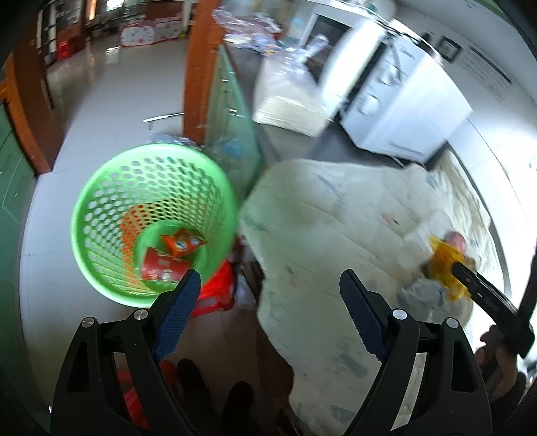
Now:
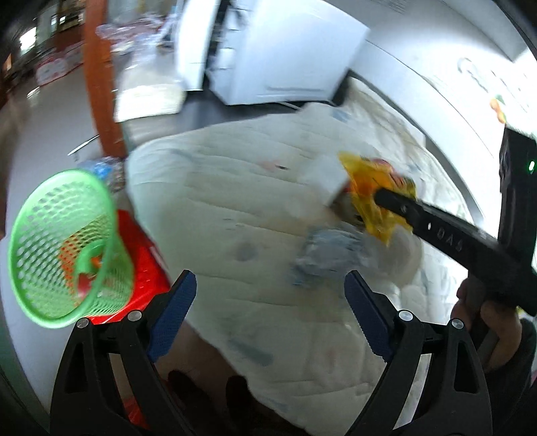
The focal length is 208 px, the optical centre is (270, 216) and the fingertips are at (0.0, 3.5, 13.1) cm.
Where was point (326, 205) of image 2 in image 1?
[421, 265]
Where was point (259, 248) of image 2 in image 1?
[378, 286]
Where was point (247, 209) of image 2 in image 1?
[373, 252]
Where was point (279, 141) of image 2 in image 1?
[394, 197]
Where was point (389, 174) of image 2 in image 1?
[463, 254]
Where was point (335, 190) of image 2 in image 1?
[428, 255]
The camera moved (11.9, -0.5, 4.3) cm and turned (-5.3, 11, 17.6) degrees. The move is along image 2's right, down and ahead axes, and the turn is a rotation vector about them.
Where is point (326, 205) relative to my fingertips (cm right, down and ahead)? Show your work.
Match in image 1: (421, 265)
Lens distortion: too large to triangulate
Depth ≈ 27.4 cm
Right of the camera = (x − centre x) × depth ÷ focal length = (326 − 270) × 27.4 ÷ 208 = 7.4 cm
Down from the camera = (y − centre y) × depth ÷ focal length = (205 − 216) × 27.4 ÷ 208 = -1.4 cm
From the fingertips = (right, down, depth) − fingertips = (7.4, -1.4, 27.4) − (0.0, 3.5, 13.1) = (7.4, -4.9, 14.3) cm
Between the fingers? no
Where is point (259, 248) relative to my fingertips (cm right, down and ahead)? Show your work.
Match in image 1: (378, 286)
Lens distortion: too large to triangulate
Depth ≈ 21.3 cm
Right of the camera = (x − centre x) × depth ÷ focal length = (259 − 270) × 21.3 ÷ 208 = -1.1 cm
Down from the camera = (y − centre y) × depth ÷ focal length = (248 − 216) × 21.3 ÷ 208 = 3.3 cm
From the fingertips = (right, down, depth) − fingertips = (-1.1, 3.3, 21.3) − (0.0, 3.5, 13.1) = (-1.1, -0.2, 8.2) cm
Between the fingers? no
